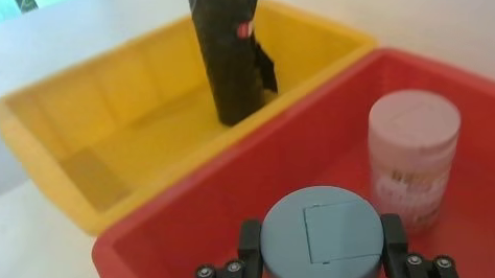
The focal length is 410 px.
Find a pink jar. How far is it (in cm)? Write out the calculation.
Position in the image: (414, 123)
Endpoints: (369, 151), (450, 167)
Apparent size = sqrt((450 - 369)**2 + (167 - 151)**2) = 83 px
True size ~ 4.5 cm
Depth = focal length * true size / apparent size = 410 * 4.5 / 83 = 22.2 cm
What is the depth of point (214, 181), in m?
0.226
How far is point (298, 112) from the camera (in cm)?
25.7
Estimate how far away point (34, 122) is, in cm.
30.7
